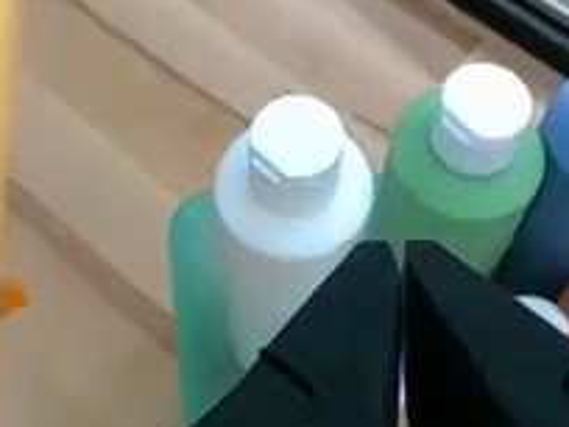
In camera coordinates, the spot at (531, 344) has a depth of 7.8 centimeters.
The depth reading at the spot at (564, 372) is 7.3 centimeters.
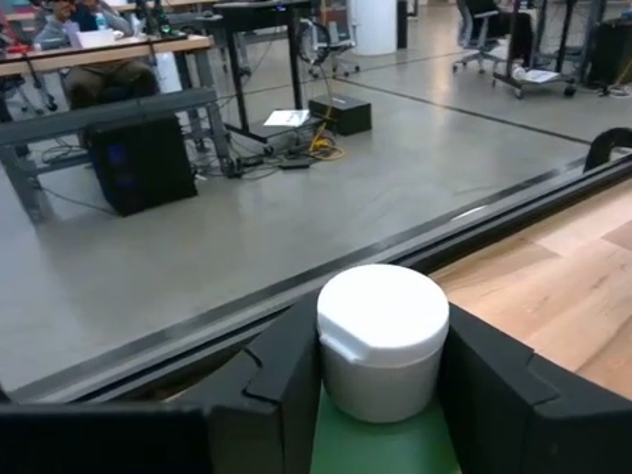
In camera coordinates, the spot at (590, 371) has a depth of 25.8 centimeters.
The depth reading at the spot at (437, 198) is 230.7 centimeters.
